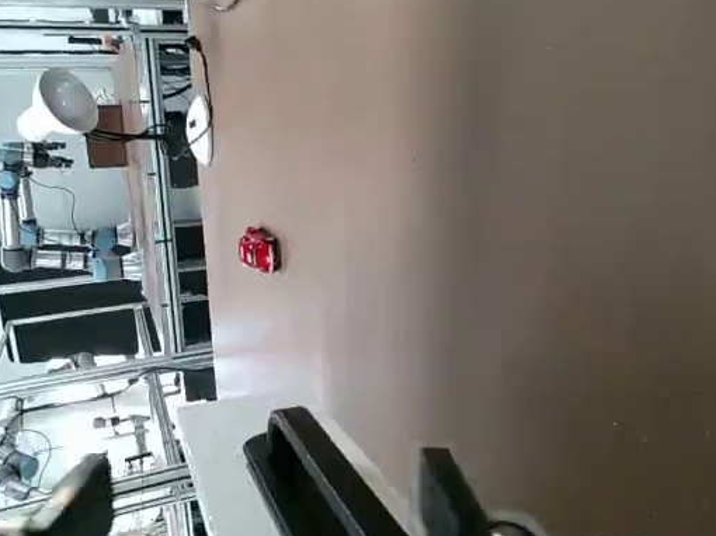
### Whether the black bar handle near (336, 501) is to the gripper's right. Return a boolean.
True

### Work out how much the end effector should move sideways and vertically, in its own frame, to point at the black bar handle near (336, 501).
Right 20 mm, down 25 mm.

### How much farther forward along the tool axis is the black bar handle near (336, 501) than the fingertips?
19 mm.

